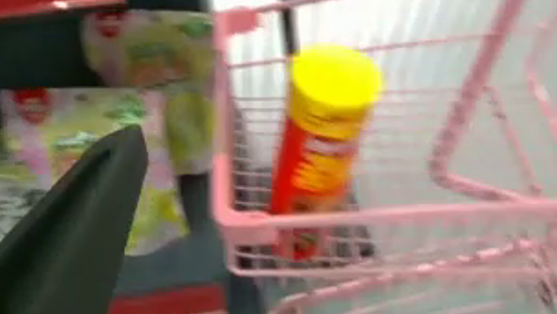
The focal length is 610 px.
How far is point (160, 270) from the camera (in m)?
0.688
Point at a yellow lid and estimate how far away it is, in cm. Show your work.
Location: (336, 74)
Edges: (292, 66), (379, 88)
Apparent size = √((379 - 292)² + (88 - 66)²) = 90 px
Actual size ≈ 6.5 cm
Distance from the camera = focal length · actual size / apparent size = 610 · 6.5 / 90 = 44.1 cm
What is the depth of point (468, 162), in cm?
154.8
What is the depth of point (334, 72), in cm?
44.2
